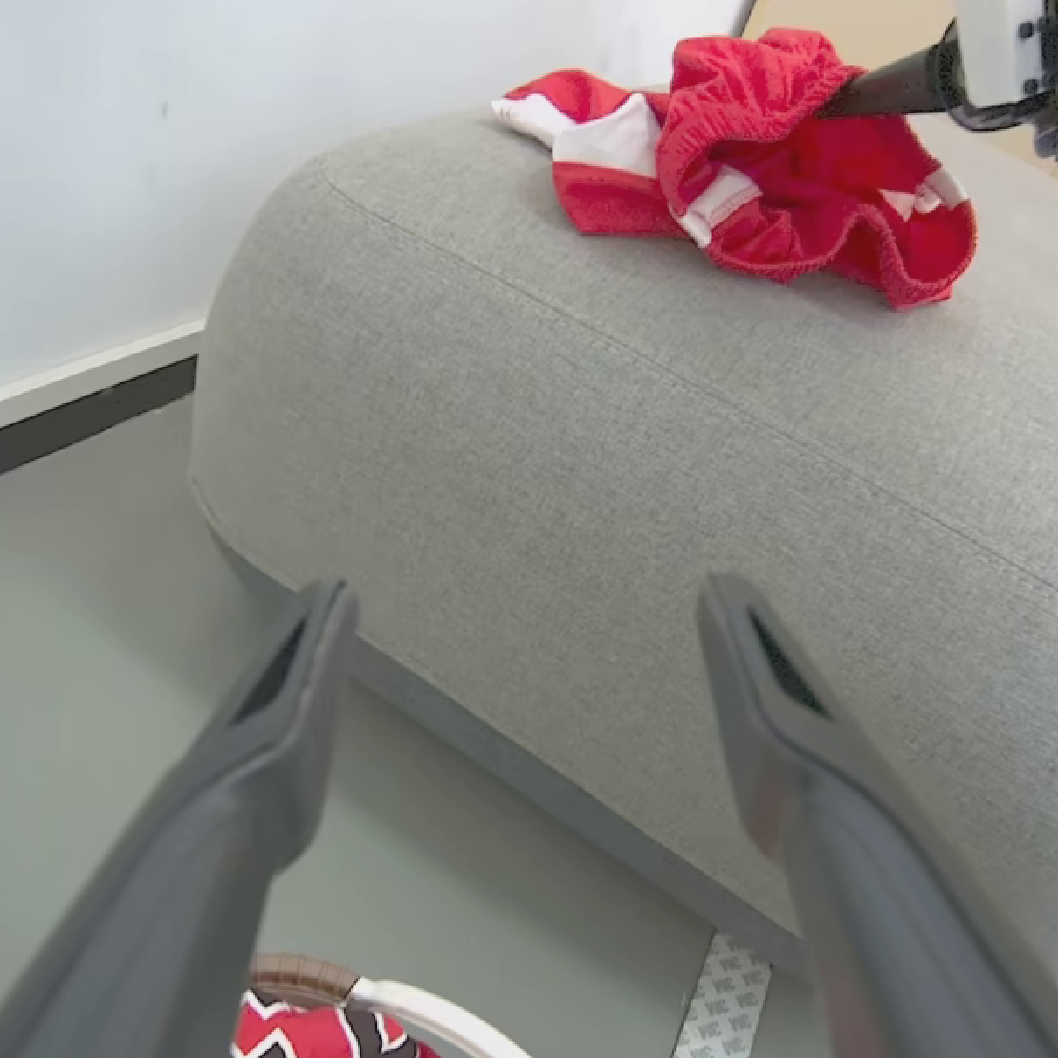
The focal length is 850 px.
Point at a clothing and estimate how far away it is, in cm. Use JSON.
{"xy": [711, 163], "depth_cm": 38.0}
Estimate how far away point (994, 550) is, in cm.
34.3
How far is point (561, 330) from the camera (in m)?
0.38
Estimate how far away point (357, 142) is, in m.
0.45
